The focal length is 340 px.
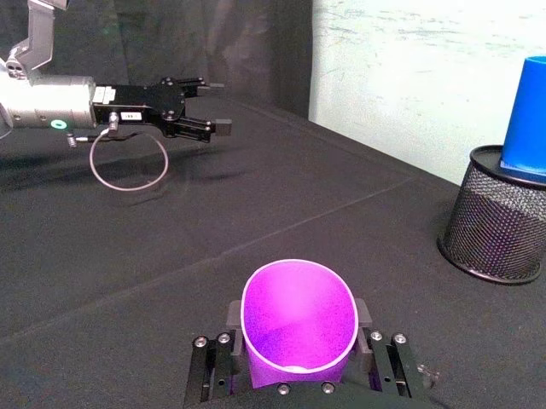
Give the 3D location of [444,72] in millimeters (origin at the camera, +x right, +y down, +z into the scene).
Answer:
(358, -277, 695)

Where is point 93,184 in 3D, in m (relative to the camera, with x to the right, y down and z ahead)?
(-0.237, -0.028, 0.442)

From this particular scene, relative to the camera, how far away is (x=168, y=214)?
384 millimetres

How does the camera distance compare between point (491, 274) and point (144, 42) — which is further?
point (144, 42)

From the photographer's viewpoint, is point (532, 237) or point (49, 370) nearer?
point (49, 370)

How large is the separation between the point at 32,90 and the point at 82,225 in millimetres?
145

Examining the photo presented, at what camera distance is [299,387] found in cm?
10.4

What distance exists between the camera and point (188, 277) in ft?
0.978

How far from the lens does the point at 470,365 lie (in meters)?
0.228

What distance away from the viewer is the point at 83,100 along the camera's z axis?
0.353 meters

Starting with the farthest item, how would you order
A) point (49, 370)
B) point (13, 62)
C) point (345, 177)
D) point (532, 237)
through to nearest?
point (345, 177) > point (13, 62) > point (532, 237) > point (49, 370)

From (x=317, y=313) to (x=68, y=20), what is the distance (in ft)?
2.481

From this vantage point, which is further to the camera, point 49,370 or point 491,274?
point 491,274

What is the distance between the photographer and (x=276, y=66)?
91.0cm

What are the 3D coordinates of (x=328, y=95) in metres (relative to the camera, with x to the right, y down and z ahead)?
(0.173, -0.338, 1.025)

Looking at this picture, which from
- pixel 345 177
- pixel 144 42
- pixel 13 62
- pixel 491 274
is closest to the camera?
pixel 491 274

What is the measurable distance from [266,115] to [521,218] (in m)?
0.536

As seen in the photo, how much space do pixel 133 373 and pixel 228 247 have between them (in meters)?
0.143

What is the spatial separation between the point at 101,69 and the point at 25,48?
0.448m

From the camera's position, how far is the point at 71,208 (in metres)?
0.391

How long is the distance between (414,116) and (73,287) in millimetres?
762

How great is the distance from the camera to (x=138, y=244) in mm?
337

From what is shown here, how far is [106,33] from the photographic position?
687 mm
